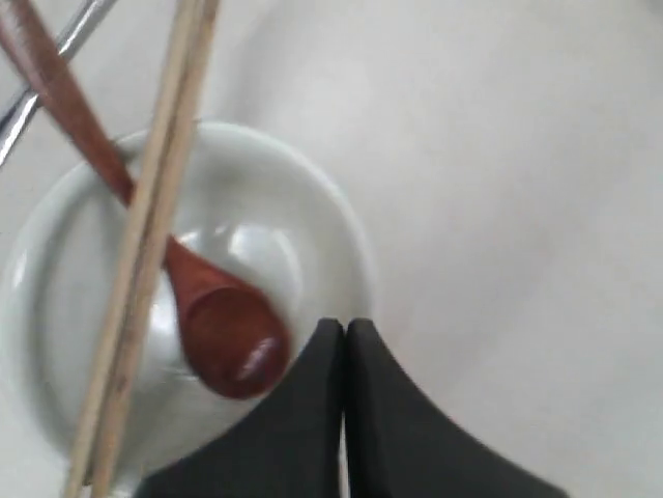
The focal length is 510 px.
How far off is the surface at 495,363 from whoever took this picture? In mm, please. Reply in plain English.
From the viewpoint of this photo, the surface at 495,363 is 228 mm away.
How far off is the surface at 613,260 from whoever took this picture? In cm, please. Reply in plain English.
In this image, the depth of the surface at 613,260 is roughly 22.8 cm.
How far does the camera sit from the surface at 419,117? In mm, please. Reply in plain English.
The surface at 419,117 lies at roughly 227 mm from the camera.
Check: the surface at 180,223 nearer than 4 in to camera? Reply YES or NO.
NO
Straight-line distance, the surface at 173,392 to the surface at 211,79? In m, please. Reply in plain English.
The vector from the surface at 173,392 to the surface at 211,79 has a length of 0.137 m.
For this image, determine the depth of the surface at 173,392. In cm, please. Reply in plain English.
Along the camera's viewing axis, the surface at 173,392 is 22.0 cm out.
